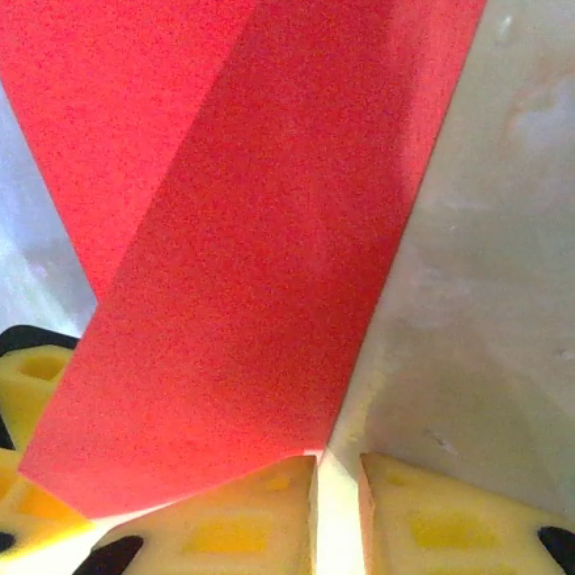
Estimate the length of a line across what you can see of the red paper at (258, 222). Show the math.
Real size ~ 3.4 cm
Edge pixels: (166, 177), (383, 285)
Size in the image = sqrt((383 - 166)**2 + (285 - 177)**2) = 242 px
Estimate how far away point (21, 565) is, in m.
0.093
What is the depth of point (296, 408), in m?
0.093
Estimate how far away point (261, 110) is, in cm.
6.5
